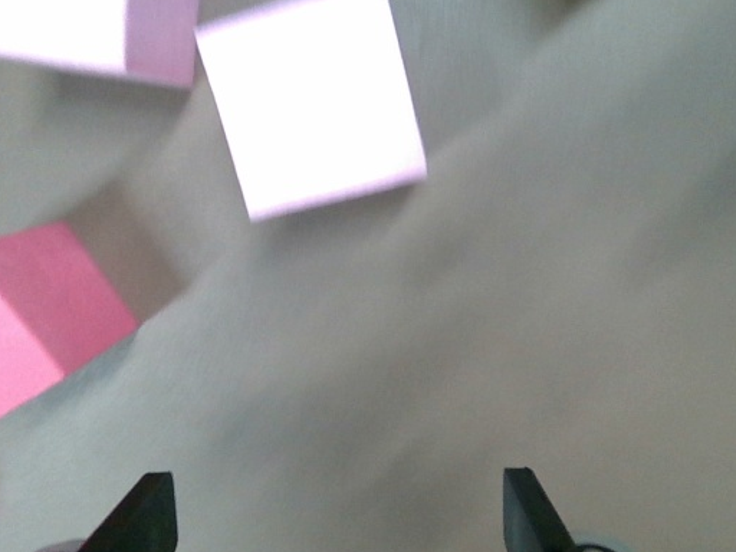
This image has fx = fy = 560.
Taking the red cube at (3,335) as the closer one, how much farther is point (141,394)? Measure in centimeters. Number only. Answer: 6.6
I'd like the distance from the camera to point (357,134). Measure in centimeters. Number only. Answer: 16.9
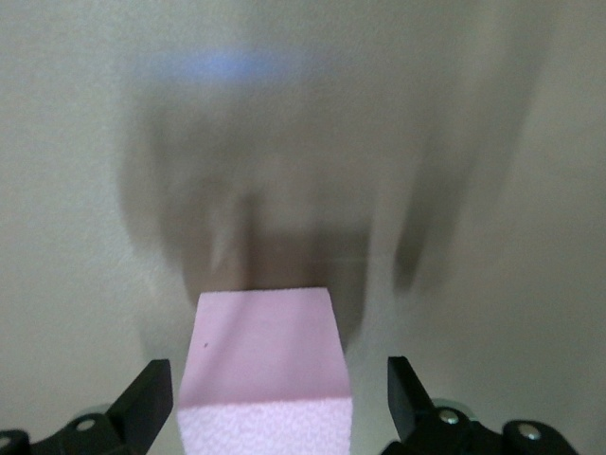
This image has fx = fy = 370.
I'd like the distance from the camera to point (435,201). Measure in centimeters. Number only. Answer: 16.0
